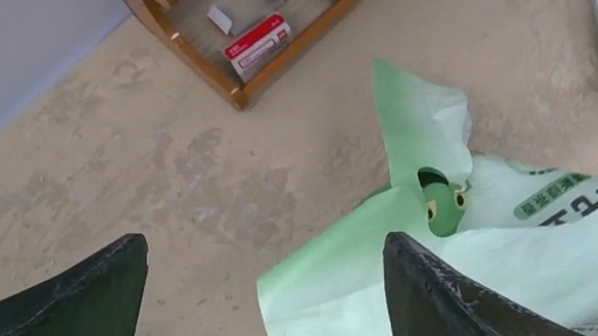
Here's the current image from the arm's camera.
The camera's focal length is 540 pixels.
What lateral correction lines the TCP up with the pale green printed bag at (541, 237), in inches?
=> right 5.7 in
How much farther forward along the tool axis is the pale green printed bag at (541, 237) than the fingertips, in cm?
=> ~8.0 cm
